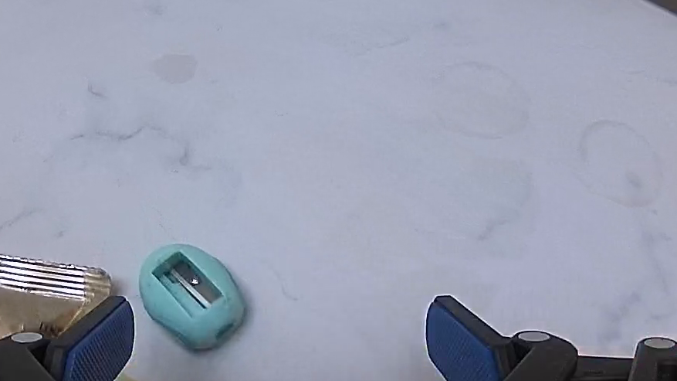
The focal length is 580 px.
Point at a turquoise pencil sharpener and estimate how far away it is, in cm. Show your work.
Pixel: (190, 292)
Opposite edges: (164, 326), (218, 261)
Apparent span = √((218 - 164)² + (326 - 261)²) = 85 px
Actual span ≈ 2.9 cm
Distance from the camera = focal length × actual span / apparent span = 580 × 2.9 / 85 = 19.8 cm
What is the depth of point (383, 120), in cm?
24.7
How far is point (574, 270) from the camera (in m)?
0.205
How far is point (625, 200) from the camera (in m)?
0.220
